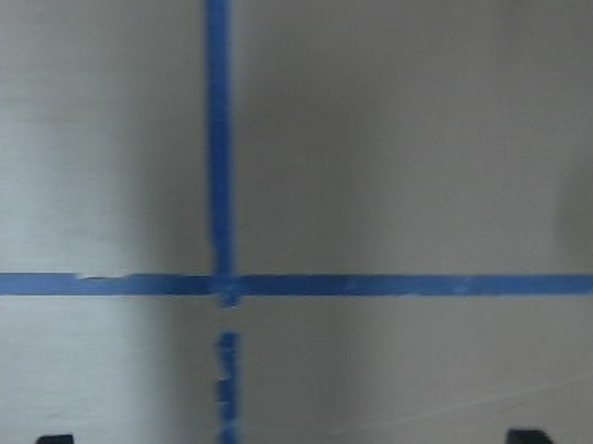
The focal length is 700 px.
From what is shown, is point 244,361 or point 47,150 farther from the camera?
point 244,361

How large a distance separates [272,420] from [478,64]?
0.181 m

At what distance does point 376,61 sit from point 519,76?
59mm

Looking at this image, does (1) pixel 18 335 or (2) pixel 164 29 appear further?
(1) pixel 18 335

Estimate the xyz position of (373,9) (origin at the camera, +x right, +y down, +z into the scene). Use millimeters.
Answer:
(30, -84, 278)

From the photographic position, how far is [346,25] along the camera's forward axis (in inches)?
10.95

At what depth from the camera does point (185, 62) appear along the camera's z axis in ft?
0.902

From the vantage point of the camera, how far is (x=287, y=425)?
32.9 centimetres

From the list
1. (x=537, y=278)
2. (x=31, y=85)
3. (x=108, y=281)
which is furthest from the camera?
(x=537, y=278)

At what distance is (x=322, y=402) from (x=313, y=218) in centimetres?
8.8

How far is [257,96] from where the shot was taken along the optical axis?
0.926ft

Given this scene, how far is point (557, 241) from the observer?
31.7cm

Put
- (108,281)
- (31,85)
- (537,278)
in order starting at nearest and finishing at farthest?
(31,85) < (108,281) < (537,278)

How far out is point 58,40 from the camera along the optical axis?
0.266m

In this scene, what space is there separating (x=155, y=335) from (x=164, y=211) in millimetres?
58

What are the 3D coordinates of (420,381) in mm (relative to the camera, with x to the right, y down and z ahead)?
(56, 72, 330)

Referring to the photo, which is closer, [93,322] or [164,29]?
[164,29]

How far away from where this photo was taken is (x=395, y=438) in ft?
1.108

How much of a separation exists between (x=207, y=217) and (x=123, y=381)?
86mm

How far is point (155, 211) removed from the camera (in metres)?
0.292

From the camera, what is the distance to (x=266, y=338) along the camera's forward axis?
0.315 m

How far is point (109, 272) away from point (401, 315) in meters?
0.129

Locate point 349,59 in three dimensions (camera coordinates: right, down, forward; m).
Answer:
(0.021, -0.065, 0.282)
